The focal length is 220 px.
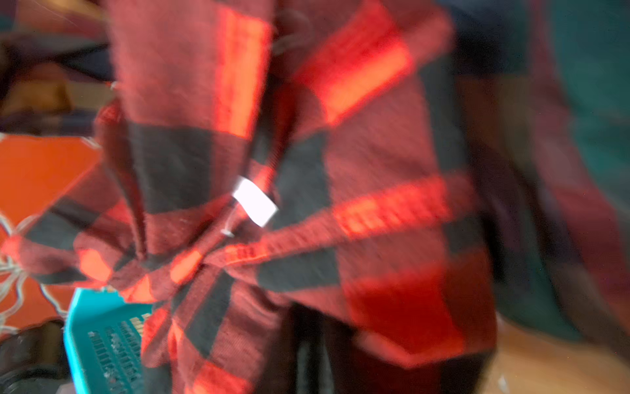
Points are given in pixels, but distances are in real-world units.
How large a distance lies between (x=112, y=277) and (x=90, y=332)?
0.171 metres

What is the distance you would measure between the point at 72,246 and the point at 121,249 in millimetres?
40

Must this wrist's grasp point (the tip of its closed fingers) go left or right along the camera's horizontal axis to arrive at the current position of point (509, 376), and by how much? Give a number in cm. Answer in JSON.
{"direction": "right", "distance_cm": 11.5}

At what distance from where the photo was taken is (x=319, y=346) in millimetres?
71

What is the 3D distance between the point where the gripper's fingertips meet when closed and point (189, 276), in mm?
72

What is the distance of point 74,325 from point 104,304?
3.2 cm

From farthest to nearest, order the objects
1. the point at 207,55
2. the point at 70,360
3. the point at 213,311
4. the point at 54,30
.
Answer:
the point at 54,30
the point at 70,360
the point at 213,311
the point at 207,55

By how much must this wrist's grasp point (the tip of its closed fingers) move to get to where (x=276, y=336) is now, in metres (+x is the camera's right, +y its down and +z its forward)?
(-0.011, -0.006, -0.022)

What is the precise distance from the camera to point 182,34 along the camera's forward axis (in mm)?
61

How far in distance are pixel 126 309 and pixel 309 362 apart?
377mm

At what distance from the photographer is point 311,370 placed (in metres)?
0.064

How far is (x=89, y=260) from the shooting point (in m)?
0.182

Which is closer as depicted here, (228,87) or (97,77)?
(228,87)

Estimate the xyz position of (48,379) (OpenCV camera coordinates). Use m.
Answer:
(-0.388, 0.262, 0.330)

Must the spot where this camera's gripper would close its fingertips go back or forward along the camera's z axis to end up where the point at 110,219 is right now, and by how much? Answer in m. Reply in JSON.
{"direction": "forward", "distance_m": 0.090}

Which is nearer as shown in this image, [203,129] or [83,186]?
[203,129]

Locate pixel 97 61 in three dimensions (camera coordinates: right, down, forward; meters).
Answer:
(-0.289, -0.167, 0.302)

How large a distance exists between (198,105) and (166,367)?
199mm

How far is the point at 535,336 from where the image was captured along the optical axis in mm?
124

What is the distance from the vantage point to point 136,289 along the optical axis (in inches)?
7.27

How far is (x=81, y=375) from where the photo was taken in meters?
0.219

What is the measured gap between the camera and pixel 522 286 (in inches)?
4.38

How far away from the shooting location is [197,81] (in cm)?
6.8

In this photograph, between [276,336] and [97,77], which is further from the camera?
[97,77]

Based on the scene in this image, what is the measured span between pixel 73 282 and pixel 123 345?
112 mm

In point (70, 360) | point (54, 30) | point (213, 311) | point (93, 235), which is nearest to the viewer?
point (213, 311)

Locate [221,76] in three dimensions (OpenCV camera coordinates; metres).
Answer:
(-0.026, -0.033, 0.067)
